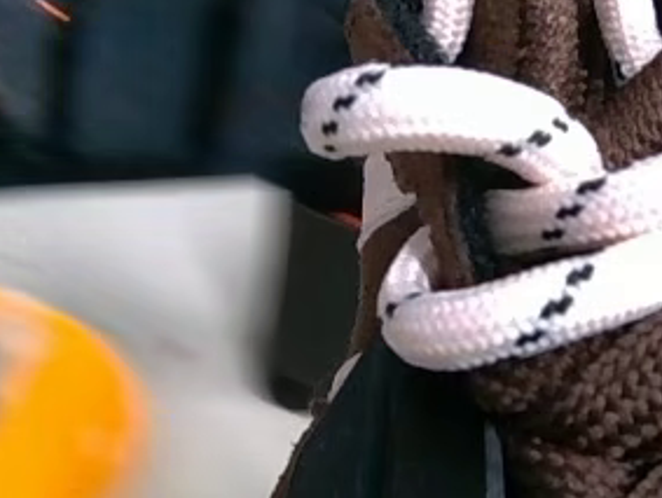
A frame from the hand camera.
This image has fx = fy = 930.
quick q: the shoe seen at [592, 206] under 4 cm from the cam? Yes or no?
No
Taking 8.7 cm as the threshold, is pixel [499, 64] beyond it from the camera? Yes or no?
No
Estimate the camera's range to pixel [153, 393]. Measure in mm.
425
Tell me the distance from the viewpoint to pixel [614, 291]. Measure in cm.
5.9
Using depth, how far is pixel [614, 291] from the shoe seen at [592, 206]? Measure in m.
0.006
